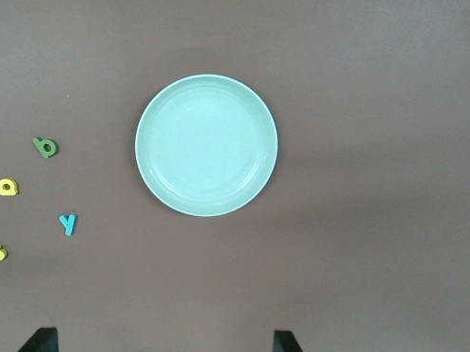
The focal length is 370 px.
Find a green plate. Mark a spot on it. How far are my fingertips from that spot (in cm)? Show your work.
Where the fingertips would meet: at (168, 338), depth: about 16.4 cm
Green plate: at (207, 144), depth: about 52.9 cm
Ahead = object depth - fingertip depth = 52.9 - 16.4 = 36.5 cm
Right of the fingertips: about 3.1 cm
Down from the fingertips: about -14.7 cm
Straight-line distance = sqrt(ahead^2 + right^2 + down^2) = sqrt(36.5^2 + 3.1^2 + (-14.7)^2) = 39.5 cm
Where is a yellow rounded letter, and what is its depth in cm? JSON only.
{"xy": [7, 186], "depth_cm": 54.4}
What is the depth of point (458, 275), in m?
0.609
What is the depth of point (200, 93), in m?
0.505
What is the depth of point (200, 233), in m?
0.576
